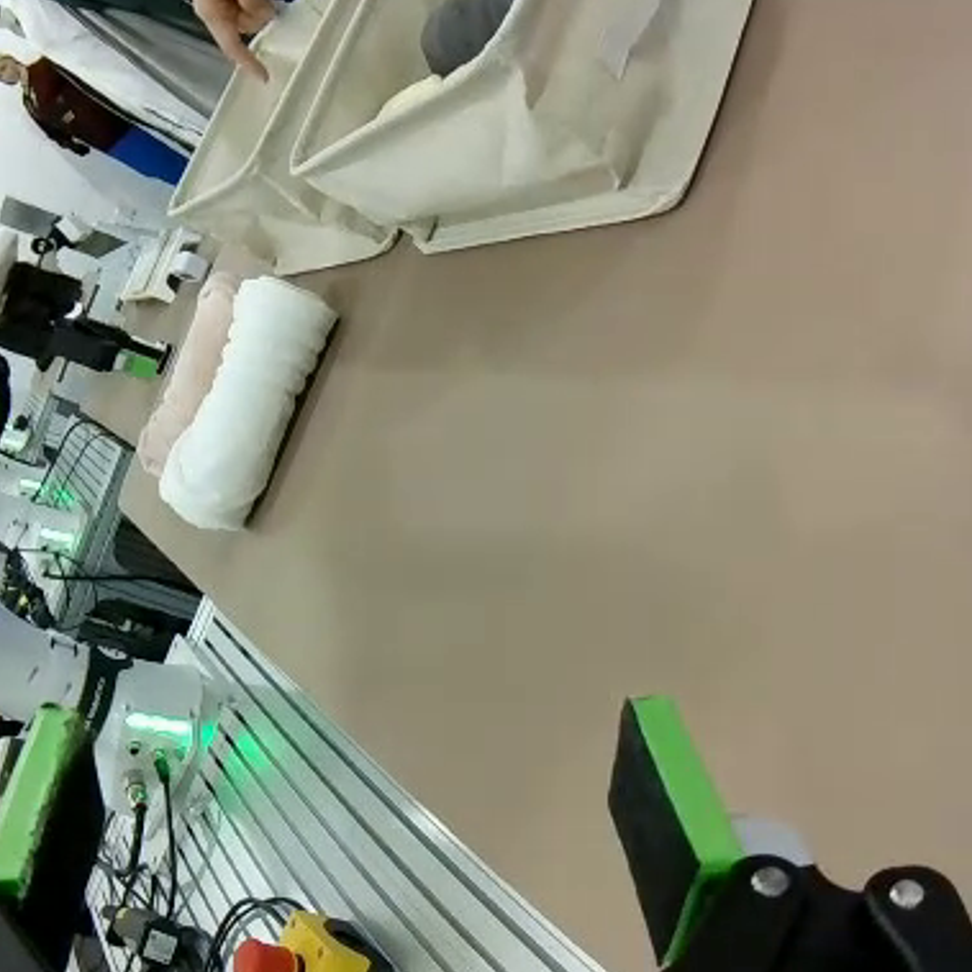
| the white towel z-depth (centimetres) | 73.1 |
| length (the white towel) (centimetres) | 20.7 |
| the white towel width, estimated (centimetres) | 6.9 |
